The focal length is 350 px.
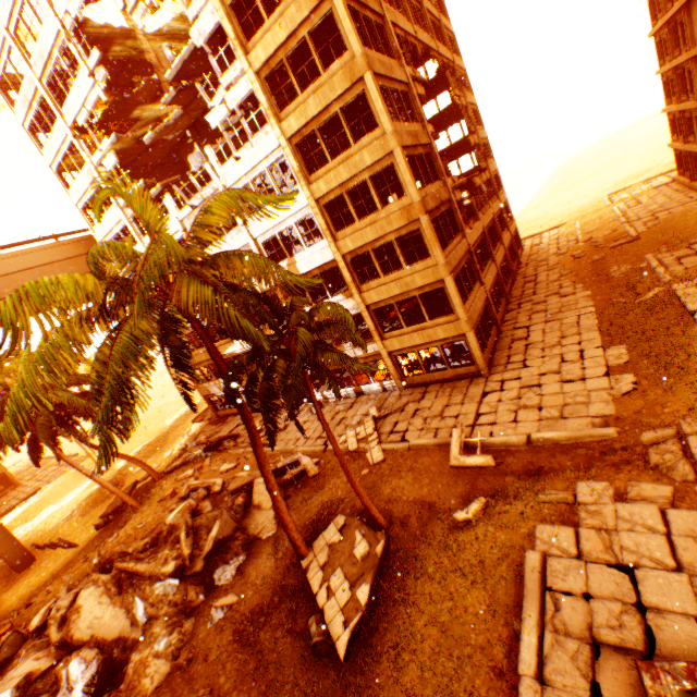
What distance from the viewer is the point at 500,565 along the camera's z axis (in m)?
8.70

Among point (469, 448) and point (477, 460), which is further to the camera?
point (469, 448)

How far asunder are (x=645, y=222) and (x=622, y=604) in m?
30.6

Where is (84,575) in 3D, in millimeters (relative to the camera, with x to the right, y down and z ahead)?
(-12243, 10527, 16156)

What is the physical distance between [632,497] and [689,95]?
107ft

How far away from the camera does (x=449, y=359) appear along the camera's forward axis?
67.2 feet

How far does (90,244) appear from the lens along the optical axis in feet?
98.2

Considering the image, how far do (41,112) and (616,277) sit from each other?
129ft

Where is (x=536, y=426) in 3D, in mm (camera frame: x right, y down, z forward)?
(7151, 2964, 13266)

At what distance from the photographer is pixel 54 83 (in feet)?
77.6

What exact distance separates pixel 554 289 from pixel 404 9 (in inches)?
763

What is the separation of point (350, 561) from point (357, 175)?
618 inches

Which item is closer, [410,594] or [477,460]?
[410,594]

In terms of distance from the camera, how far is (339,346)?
21875 mm

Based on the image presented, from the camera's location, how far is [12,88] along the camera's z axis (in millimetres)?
25469

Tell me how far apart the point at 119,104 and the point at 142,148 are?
3.11 metres

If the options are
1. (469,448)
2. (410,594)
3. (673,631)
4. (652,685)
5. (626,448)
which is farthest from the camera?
(469,448)

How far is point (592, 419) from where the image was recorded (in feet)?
40.6

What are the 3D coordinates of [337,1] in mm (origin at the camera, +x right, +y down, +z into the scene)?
(-439, -13312, 13375)

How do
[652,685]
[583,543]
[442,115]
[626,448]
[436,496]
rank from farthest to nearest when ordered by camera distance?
[442,115]
[436,496]
[626,448]
[583,543]
[652,685]

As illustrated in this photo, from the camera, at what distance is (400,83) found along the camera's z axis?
17047mm

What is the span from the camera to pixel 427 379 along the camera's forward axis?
786 inches

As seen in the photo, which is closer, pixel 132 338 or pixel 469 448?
pixel 132 338
